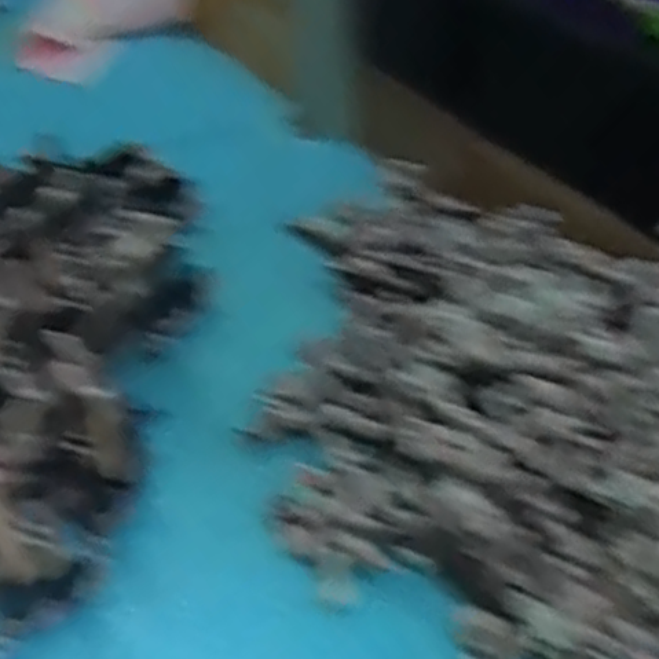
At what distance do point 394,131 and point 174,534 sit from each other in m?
0.32

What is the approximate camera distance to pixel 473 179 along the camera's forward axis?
0.58 metres

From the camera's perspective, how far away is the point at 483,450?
0.38 meters

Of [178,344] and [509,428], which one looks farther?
[178,344]

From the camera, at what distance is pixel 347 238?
0.55 m

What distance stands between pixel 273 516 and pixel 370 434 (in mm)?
64

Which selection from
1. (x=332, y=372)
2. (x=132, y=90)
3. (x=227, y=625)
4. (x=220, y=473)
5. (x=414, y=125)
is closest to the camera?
(x=227, y=625)

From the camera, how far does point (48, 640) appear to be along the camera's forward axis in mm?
370

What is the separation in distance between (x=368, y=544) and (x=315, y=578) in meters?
0.03

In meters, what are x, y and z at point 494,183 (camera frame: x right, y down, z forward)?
(0.097, -0.086, 0.578)

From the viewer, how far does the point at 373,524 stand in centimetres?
40.3

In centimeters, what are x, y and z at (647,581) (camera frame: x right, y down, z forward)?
(12.5, 10.0, 38.3)

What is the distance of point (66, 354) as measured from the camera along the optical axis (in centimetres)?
41.8

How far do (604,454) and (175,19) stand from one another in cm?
49.7

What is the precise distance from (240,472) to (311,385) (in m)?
0.06

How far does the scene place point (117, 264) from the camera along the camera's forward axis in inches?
17.48

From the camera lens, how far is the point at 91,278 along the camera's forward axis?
0.44m

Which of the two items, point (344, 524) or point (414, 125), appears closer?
point (344, 524)

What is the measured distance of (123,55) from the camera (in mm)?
714

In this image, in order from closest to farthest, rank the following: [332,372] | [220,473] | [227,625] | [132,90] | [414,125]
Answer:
[227,625] < [220,473] < [332,372] < [414,125] < [132,90]

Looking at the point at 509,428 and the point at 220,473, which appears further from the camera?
the point at 220,473

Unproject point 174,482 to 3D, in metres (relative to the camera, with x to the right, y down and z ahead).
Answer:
(-0.072, 0.071, 0.426)
